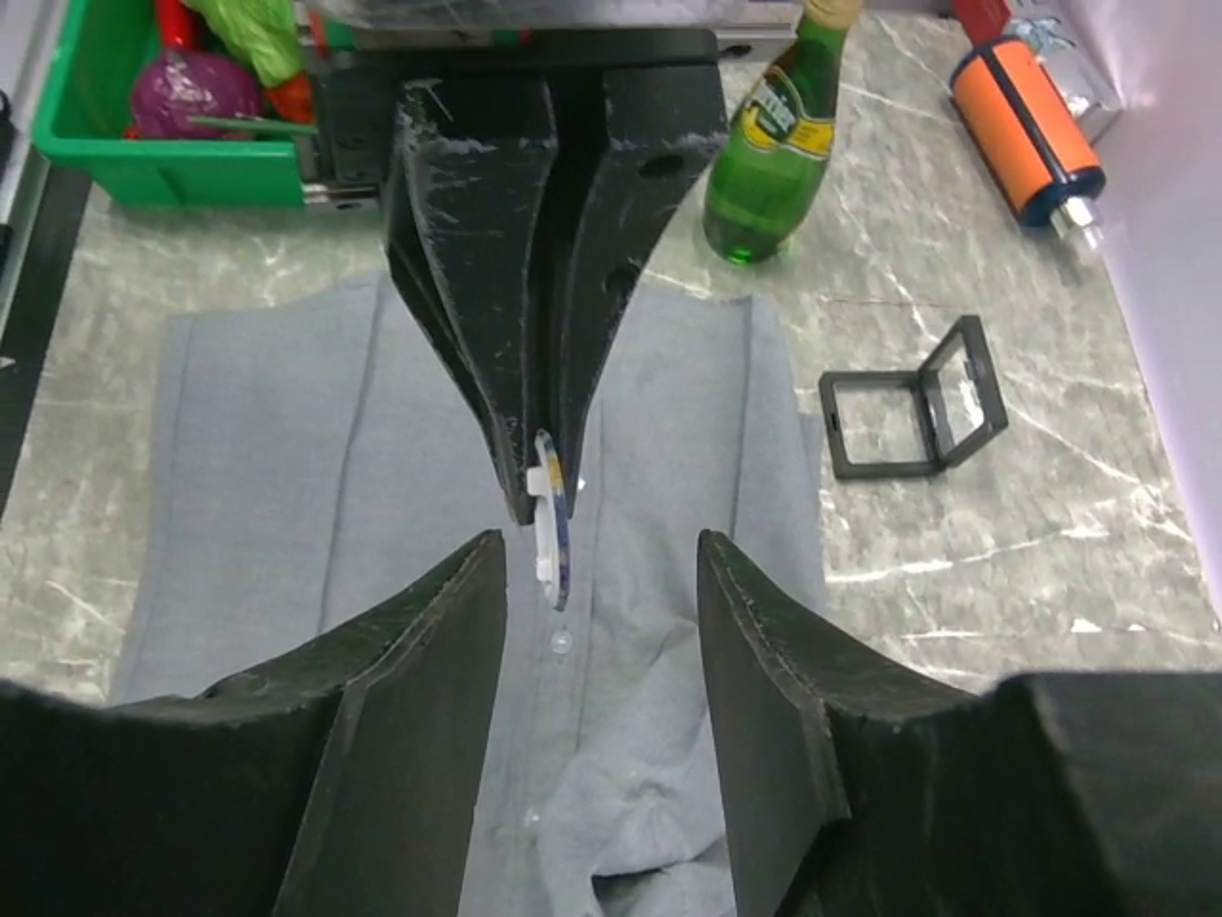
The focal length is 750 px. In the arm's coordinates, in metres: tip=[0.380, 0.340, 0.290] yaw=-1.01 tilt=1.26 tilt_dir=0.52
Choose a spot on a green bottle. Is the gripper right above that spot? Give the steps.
Green bottle: pixel (774, 163)
Going straight down, the gripper lands at: (554, 679)
Gap right in the picture ~ 0.111 m
Gap up in the picture ~ 0.278 m
Picture right, in the arm's axes = (cos(yaw), sin(yaw)) = (cos(-1.01), sin(-1.01)) = (0.532, -0.847)
Picture up, in the arm's axes = (-sin(yaw), cos(yaw)) = (0.847, 0.532)
Move = gap right * picture right + gap up * picture up = 0.111 * (0.532, -0.847) + 0.278 * (0.847, 0.532) = (0.295, 0.054) m
New position = tip + move = (0.380, 0.340) + (0.295, 0.054) = (0.675, 0.394) m
Distance to move = sqrt(0.295**2 + 0.054**2) = 0.300 m
Lined up (within 0.02 m)? 0.300 >= 0.02, so no
